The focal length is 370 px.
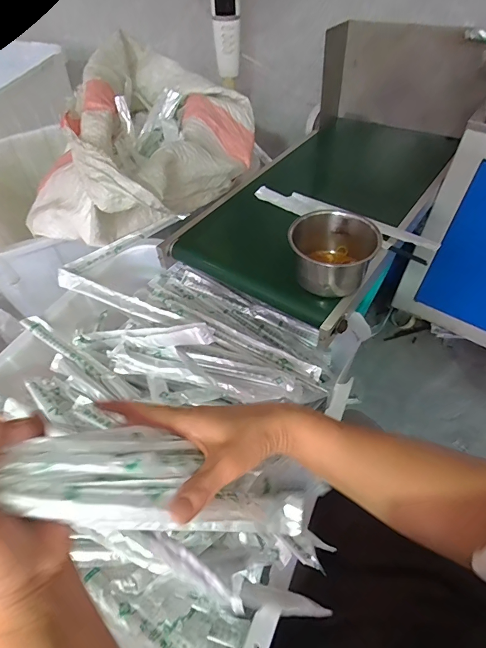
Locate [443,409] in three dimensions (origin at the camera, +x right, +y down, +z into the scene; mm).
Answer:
(514, 220, 962)

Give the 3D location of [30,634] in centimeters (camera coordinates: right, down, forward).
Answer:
(-11.1, 16.2, 19.5)

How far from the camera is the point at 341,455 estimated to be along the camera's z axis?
0.944 feet

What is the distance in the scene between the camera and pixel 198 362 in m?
0.59

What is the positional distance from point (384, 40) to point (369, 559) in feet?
3.18

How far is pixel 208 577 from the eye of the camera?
35.5cm

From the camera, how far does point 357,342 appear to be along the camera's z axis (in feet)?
2.09

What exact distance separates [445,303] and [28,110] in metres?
1.41

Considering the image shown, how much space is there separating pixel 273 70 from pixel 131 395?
4.181ft

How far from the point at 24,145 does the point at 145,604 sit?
115.3 centimetres

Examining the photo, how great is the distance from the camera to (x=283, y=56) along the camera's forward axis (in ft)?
4.13

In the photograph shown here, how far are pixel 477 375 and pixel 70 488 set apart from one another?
1.09m

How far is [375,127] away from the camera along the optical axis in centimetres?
95.0

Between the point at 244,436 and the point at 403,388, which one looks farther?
the point at 403,388

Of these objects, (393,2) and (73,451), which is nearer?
(73,451)

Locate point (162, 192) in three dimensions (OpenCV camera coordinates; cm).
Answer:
(-12.7, -20.8, 59.2)

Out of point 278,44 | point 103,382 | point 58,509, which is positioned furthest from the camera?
point 278,44

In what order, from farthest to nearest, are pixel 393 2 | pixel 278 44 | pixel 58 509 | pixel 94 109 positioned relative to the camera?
1. pixel 278 44
2. pixel 393 2
3. pixel 94 109
4. pixel 58 509

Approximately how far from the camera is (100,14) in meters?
1.44

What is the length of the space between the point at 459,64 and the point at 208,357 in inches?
30.87

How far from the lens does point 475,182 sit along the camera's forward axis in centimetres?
73.3

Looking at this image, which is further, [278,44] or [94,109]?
[278,44]

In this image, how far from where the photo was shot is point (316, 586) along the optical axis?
1.392 feet
